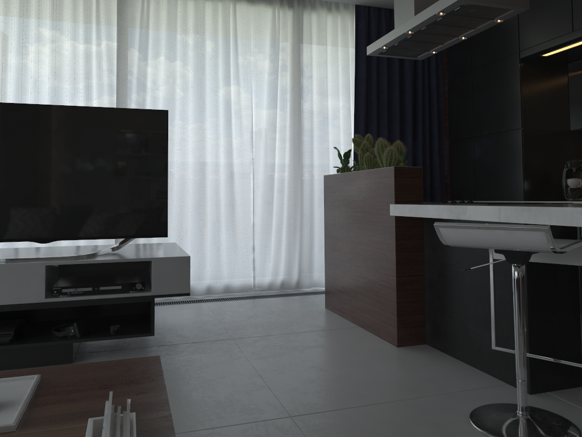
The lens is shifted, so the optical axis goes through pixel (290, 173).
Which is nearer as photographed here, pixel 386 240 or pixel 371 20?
pixel 386 240

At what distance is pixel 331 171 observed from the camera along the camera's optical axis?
4545 mm

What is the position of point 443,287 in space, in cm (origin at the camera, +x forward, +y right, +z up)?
(258, 78, -58)

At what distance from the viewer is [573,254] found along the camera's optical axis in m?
1.82

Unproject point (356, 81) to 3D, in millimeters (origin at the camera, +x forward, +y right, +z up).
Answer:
(4555, 590, 834)

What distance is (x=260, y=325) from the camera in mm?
3166

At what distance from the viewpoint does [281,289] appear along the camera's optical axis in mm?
4369

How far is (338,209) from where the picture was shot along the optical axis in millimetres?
3433

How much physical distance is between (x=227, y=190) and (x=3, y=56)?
1.96 m

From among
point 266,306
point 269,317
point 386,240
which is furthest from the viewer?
point 266,306

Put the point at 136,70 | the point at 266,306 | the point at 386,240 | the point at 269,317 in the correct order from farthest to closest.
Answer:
the point at 136,70 → the point at 266,306 → the point at 269,317 → the point at 386,240

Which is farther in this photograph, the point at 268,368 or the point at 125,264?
the point at 125,264

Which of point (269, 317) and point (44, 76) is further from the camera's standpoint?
point (44, 76)

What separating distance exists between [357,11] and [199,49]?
1525mm

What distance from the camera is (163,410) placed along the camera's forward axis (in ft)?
3.55

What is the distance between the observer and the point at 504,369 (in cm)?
216

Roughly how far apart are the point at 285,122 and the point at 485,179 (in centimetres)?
177

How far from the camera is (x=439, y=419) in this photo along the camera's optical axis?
180cm

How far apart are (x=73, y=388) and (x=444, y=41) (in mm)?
2899

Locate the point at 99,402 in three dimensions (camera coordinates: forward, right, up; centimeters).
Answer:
(113, -43, -51)

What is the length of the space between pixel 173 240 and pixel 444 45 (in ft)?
8.29

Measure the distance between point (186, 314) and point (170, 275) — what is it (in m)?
1.05

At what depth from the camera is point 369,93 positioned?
463 centimetres
